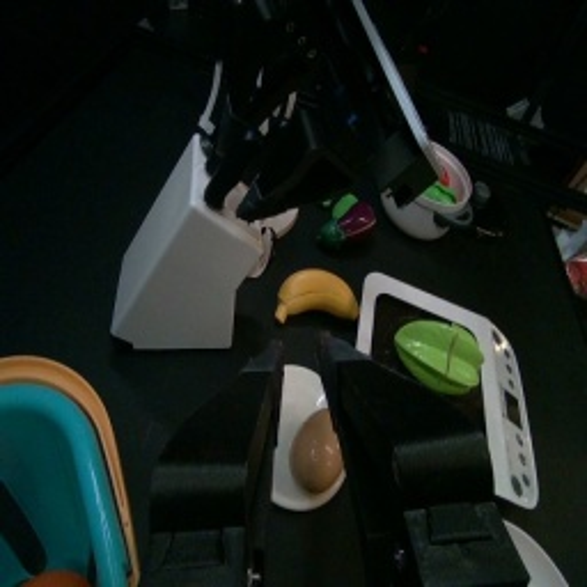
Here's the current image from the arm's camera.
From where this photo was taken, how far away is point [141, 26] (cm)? 59.8cm
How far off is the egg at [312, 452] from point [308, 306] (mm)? 128mm
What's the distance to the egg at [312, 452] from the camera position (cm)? 27.0cm
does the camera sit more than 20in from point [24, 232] No
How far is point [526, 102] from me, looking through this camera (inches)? 22.1in
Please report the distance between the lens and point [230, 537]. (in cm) 6.9cm
